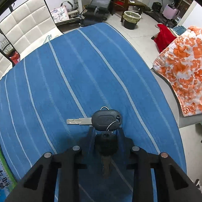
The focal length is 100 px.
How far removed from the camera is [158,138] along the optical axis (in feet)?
0.383

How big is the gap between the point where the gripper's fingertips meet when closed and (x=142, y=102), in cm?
6.6

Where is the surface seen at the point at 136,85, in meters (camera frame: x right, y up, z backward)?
(0.053, 0.023, -0.133)

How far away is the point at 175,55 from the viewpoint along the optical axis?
308mm

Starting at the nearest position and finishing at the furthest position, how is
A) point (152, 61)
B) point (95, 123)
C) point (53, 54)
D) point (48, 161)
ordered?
point (48, 161) < point (95, 123) < point (53, 54) < point (152, 61)

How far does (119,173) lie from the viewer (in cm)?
10.5

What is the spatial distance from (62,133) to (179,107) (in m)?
0.586

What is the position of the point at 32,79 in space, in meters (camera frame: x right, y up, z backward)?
(-0.122, 0.039, -0.134)

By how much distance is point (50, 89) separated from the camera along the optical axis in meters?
0.131

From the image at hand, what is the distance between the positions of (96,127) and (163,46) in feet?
4.506

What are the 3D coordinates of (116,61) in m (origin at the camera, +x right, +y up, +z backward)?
(0.024, 0.063, -0.142)

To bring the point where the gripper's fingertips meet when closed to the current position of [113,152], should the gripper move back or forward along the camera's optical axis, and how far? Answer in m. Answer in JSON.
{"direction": "back", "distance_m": 0.034}

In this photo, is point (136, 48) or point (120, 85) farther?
point (136, 48)

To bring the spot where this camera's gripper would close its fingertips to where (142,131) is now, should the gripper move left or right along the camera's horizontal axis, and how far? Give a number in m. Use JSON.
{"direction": "right", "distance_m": 0.051}

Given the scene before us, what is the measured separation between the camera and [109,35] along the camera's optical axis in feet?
0.510

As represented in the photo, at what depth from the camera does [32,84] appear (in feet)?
0.434

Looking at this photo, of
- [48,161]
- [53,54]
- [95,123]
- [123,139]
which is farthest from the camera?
[53,54]

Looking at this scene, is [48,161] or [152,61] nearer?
[48,161]

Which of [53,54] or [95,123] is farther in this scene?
[53,54]

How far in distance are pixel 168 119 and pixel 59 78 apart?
18.3 centimetres

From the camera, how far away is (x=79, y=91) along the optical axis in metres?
0.130

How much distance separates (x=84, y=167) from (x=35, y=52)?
0.219m

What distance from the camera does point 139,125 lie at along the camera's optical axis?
4.77 inches

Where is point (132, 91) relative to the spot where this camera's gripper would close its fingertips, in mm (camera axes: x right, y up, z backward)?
(38, 55, -4)

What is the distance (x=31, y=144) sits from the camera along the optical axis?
11.2 cm

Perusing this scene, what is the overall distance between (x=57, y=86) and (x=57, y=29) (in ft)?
2.532

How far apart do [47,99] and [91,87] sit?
68 millimetres
